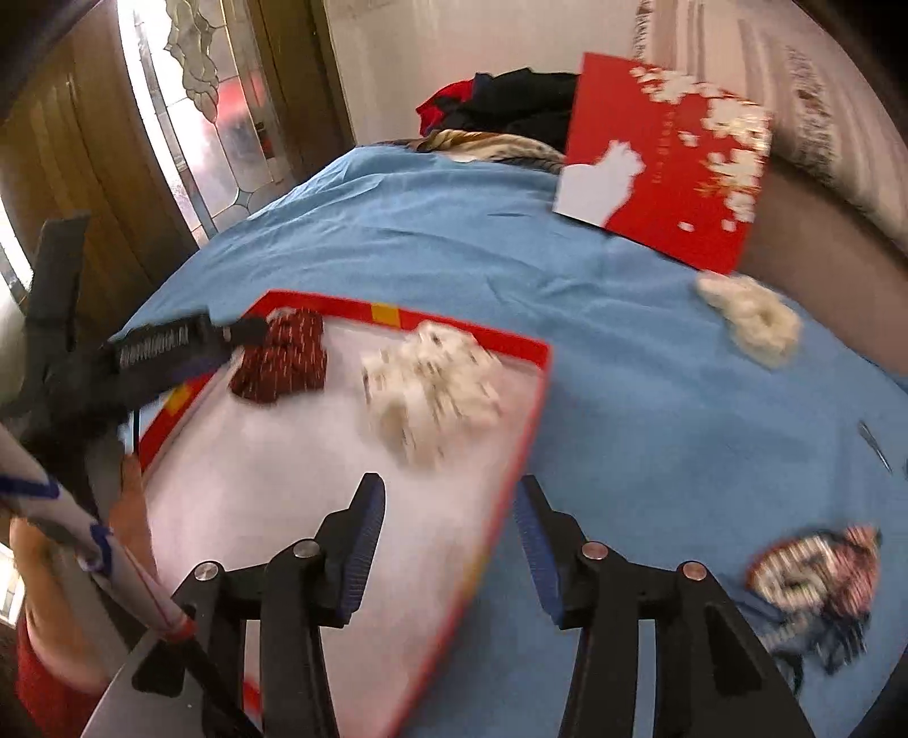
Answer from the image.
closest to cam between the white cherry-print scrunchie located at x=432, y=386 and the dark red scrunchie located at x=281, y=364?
The white cherry-print scrunchie
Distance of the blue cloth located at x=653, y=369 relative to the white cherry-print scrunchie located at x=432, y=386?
16.5 centimetres
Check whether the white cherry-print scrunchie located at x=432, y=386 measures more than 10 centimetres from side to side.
No
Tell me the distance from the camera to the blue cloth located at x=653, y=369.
22.5 centimetres
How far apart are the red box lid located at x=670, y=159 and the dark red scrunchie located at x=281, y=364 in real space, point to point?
43.3 centimetres
